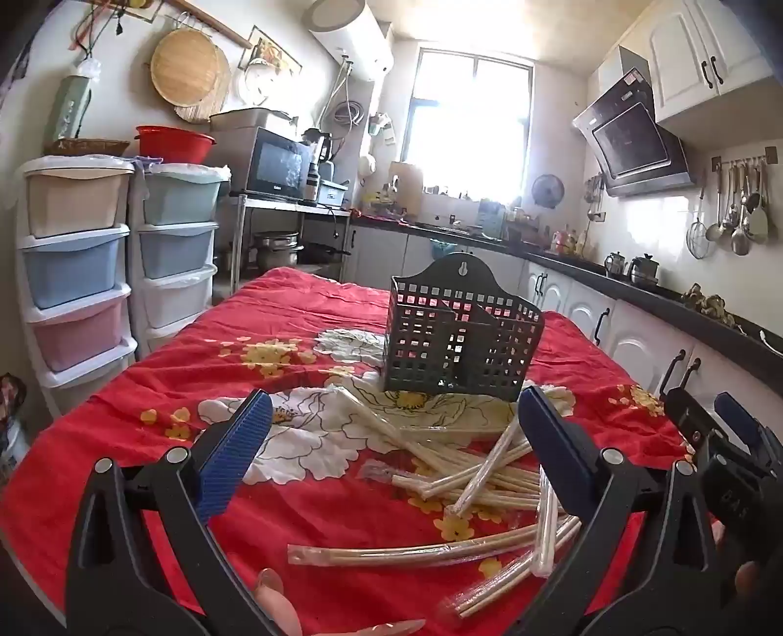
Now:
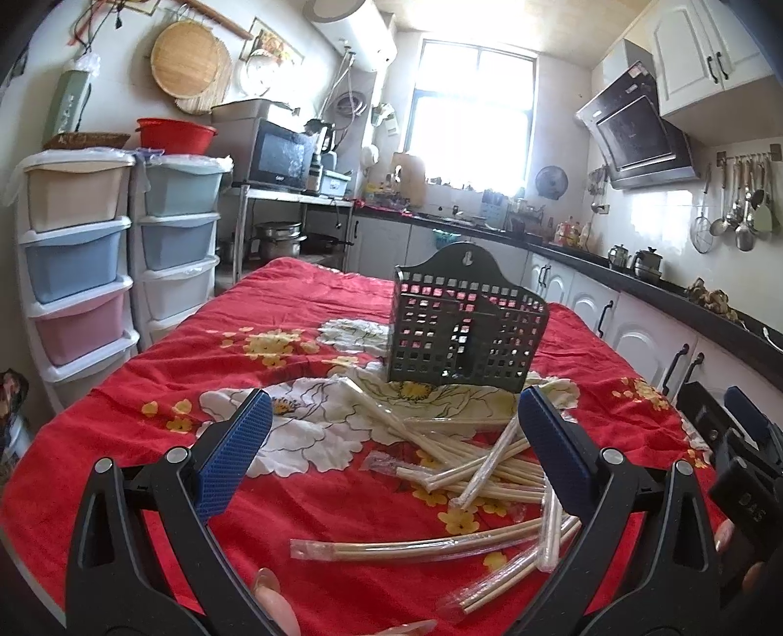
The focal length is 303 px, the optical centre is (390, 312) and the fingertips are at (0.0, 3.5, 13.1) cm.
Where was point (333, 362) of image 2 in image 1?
[330, 372]
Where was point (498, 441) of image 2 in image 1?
[493, 448]
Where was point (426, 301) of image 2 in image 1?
[421, 311]
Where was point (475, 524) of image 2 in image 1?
[470, 531]
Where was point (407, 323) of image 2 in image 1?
[403, 333]
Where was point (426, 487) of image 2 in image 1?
[422, 495]
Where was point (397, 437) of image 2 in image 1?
[393, 445]
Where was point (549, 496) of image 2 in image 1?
[544, 503]
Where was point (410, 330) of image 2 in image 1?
[406, 340]
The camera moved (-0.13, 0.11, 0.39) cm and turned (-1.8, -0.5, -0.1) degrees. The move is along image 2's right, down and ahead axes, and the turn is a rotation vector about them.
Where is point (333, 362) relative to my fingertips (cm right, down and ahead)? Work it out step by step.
Match in image 1: (330, 372)
Lens distortion: small
Without the rotation = (330, 372) rotated by (1.8, 0.5, 0.1) degrees = (333, 362)
Shift in x = 333 − 333 = 0 px, too small to triangulate
Estimated depth ≈ 32.9 cm
Right of the camera ≈ -6.3 cm
Down from the camera ≈ 5.6 cm
From the fingertips = (right, down, depth) − fingertips = (-6.3, 5.6, 32.9) − (0.0, 3.5, 13.1) = (-6.3, 2.1, 19.8) cm
Between the fingers? no
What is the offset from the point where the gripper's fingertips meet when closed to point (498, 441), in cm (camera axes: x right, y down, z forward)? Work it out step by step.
Match in image 1: (493, 448)
Lens distortion: too large to triangulate
Estimated depth ≈ 23.3 cm
Right of the camera ≈ 9.3 cm
Down from the camera ≈ 11.2 cm
From the fingertips = (right, down, depth) − fingertips = (9.3, 11.2, 23.3) − (0.0, 3.5, 13.1) = (9.3, 7.7, 10.2) cm
Between the fingers? no
